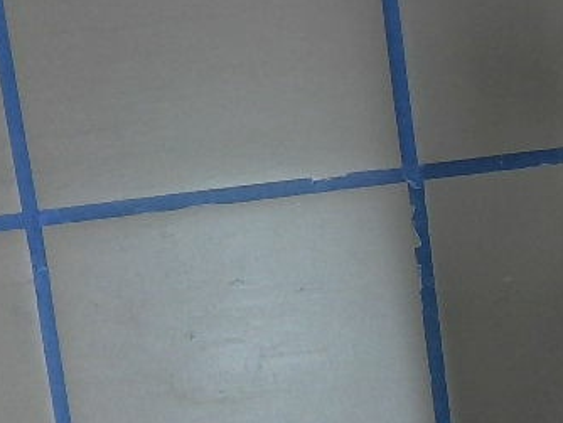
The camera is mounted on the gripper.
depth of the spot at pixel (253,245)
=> 50.0 centimetres.
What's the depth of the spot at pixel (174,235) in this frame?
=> 50.5 centimetres.
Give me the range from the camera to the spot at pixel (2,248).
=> 52.0 centimetres.
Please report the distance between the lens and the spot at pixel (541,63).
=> 46.2 centimetres.
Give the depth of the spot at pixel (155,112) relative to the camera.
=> 49.6 centimetres.
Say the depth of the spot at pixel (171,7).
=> 48.6 centimetres.
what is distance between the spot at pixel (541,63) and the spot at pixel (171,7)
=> 23.0 centimetres.
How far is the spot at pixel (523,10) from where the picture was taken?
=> 45.9 centimetres.
